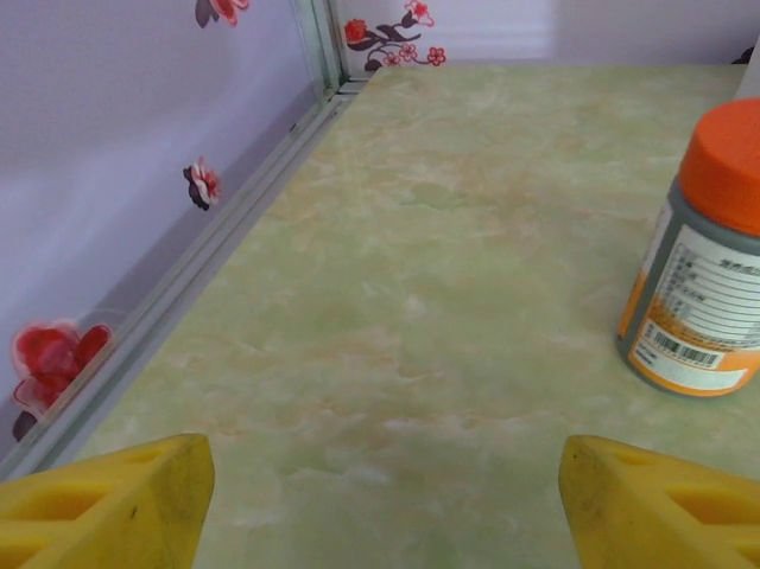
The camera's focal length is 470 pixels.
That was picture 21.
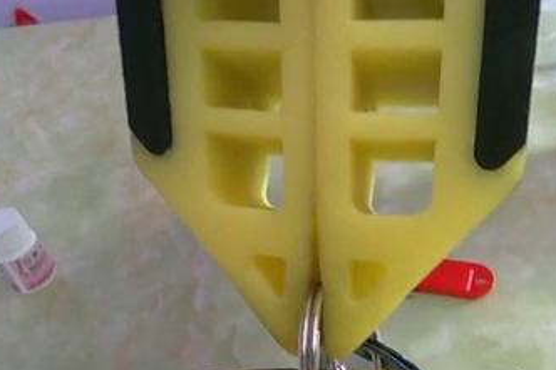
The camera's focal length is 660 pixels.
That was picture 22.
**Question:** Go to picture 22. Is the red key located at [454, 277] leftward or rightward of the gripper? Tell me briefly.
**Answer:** Right, I think.

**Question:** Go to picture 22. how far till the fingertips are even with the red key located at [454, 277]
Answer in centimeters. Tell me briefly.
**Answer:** Around 20.4 centimeters forward.

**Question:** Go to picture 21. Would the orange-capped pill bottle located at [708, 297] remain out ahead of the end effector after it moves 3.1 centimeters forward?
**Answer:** Yes

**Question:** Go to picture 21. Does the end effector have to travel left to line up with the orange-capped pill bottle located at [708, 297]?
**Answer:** No

